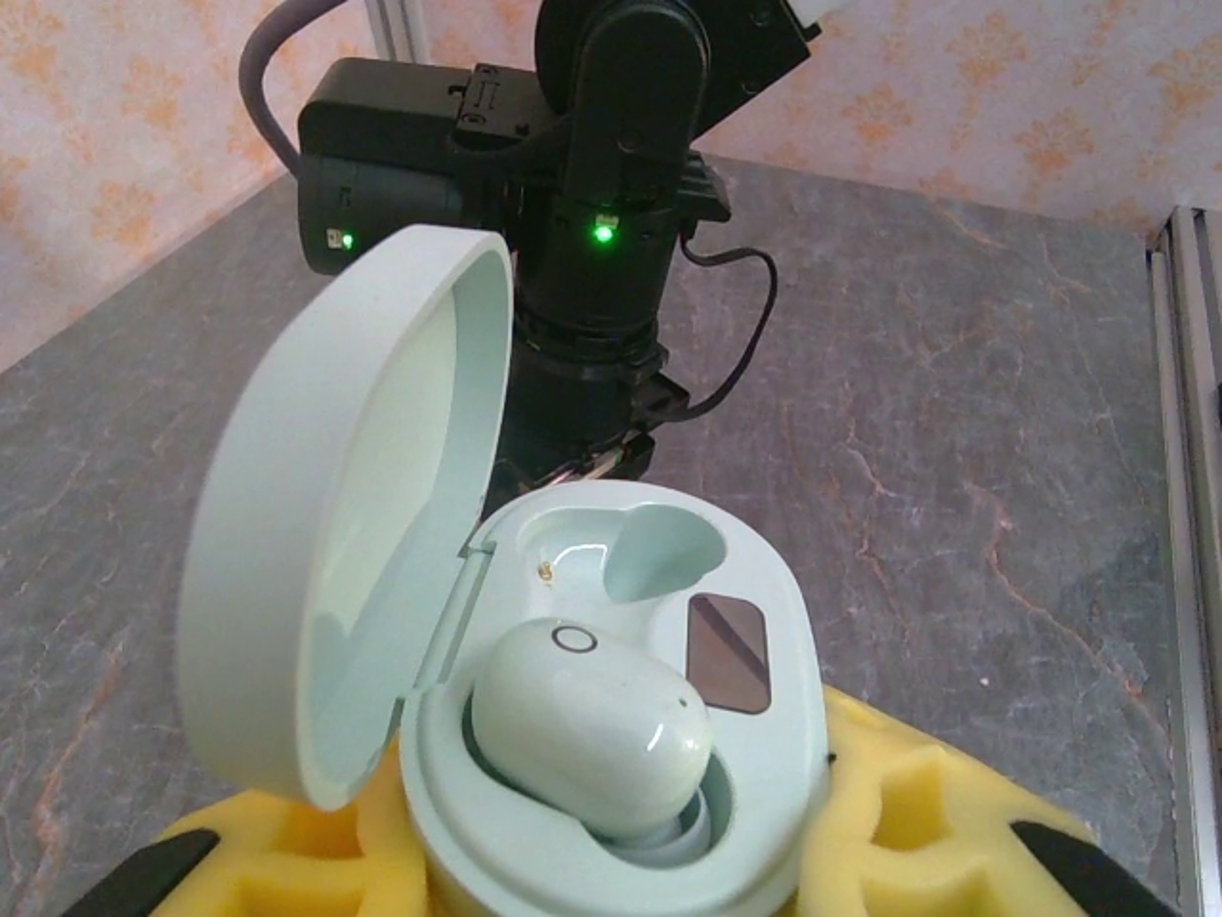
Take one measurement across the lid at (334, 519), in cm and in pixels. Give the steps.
Physical size: about 5.0 cm
Edge pixels: (240, 783), (439, 228)
Size in the image = sqrt((439 - 240)^2 + (783 - 228)^2) = 590 px
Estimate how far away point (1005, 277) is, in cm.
54.2
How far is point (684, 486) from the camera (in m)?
0.421
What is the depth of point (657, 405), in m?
0.336
